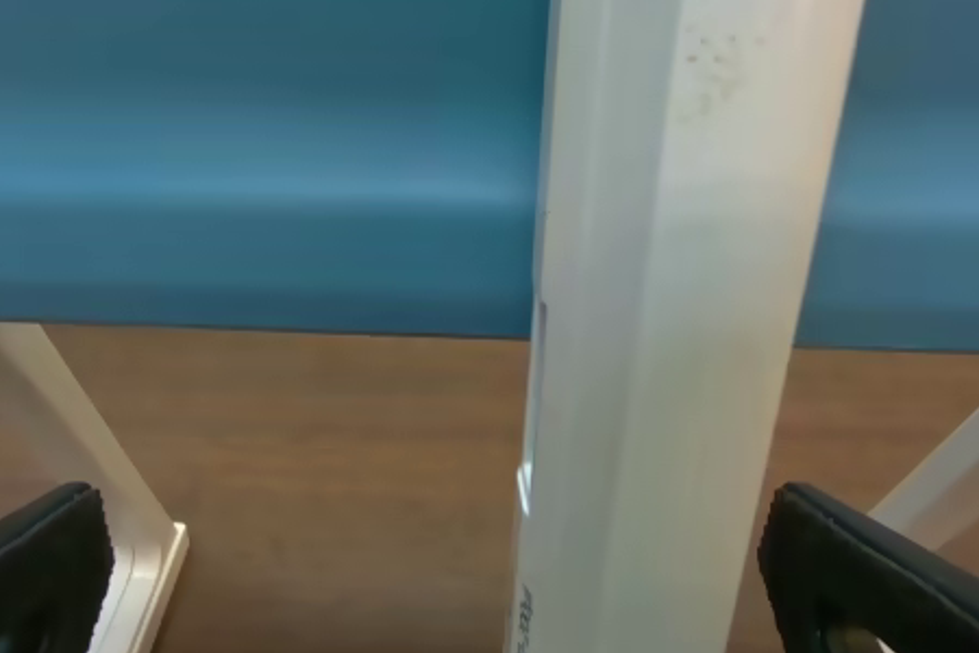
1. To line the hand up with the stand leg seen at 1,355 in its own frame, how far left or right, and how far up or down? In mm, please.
114 mm to the left, 32 mm down
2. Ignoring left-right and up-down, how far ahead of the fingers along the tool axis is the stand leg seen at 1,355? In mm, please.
75 mm
